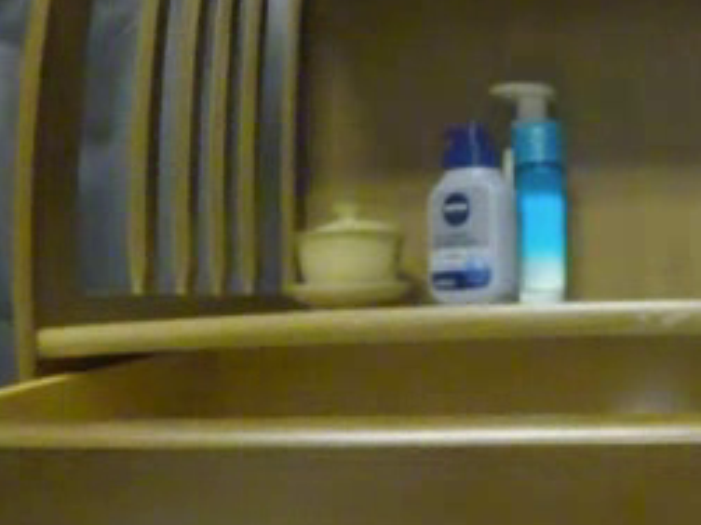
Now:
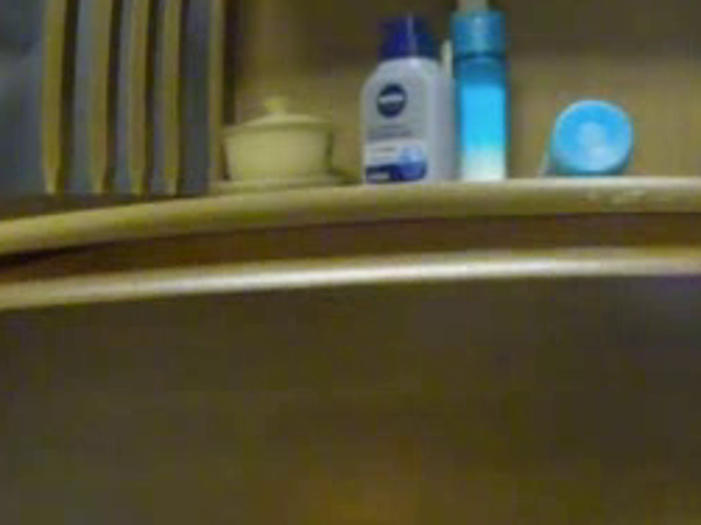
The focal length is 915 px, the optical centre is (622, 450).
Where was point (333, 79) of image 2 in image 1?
[401, 185]
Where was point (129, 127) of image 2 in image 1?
[210, 227]
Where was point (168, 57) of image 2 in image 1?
[245, 158]
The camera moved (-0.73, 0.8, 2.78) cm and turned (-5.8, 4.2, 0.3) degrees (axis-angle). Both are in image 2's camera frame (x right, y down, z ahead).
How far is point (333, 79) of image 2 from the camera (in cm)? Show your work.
Match in image 1: (401, 185)
Lens distortion: too large to triangulate
Depth: about 58.5 cm
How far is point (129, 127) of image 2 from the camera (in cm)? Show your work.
Match in image 1: (210, 227)
Lens distortion: too large to triangulate
Depth: about 44.6 cm
